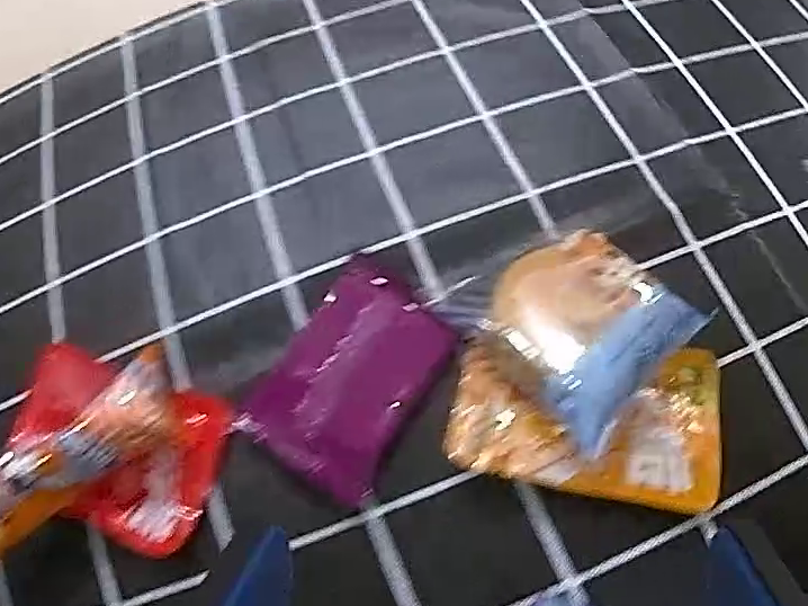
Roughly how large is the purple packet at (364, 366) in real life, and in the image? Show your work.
True span ≈ 7.6 cm
Opposite edges: (289, 469), (416, 295)
Span in pixels = √((416 - 289)² + (469 - 295)²) = 215 px
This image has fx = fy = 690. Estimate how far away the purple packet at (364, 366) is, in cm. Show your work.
Depth = focal length × true span / span in pixels = 690 × 7.6 / 215 = 24.4 cm
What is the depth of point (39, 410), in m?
0.220
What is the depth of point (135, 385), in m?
0.208
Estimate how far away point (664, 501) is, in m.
0.216
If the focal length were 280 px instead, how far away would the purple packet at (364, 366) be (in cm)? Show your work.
Depth = focal length × true span / span in pixels = 280 × 7.6 / 215 = 9.9 cm
